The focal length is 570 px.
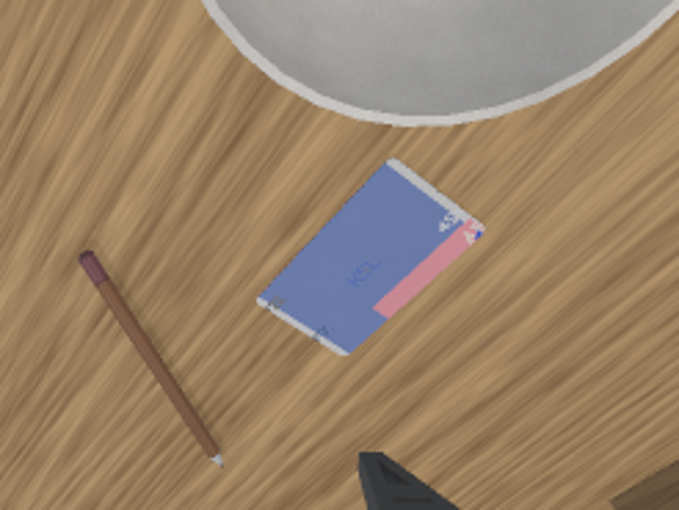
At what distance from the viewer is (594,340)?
0.295m

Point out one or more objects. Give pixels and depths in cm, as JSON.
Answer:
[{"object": "card", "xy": [371, 257], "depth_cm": 25.1}, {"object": "pen", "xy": [147, 354], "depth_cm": 25.1}]

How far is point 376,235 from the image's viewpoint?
24.6cm

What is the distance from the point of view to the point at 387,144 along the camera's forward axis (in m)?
0.226

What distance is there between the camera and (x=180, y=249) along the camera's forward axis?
0.234 meters

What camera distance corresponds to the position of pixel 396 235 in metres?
0.247

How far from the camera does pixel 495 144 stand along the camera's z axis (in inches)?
9.22

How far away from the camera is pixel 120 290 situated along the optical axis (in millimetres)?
239

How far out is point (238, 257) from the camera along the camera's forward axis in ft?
0.790
